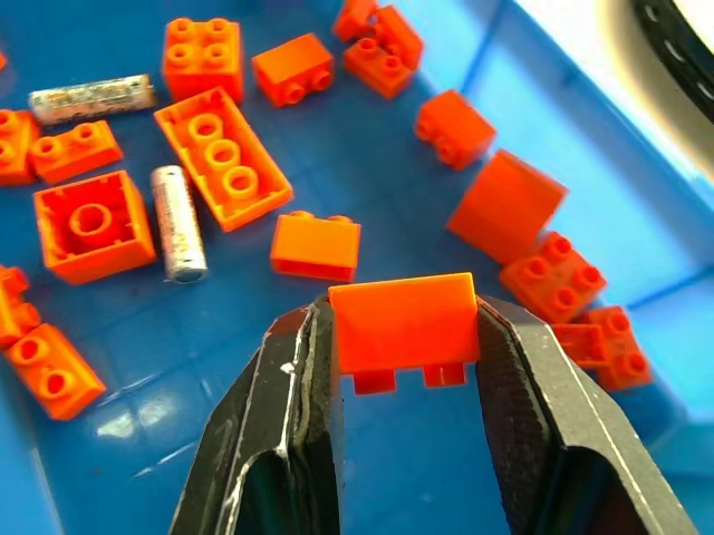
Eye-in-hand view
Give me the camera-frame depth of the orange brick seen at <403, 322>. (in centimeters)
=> 9.1
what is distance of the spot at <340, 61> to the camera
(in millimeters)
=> 211
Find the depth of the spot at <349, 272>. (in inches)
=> 6.4
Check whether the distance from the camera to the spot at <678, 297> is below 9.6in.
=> yes
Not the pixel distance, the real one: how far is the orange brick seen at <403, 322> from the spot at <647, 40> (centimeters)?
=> 25.7
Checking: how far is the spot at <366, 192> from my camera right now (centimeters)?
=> 18.7
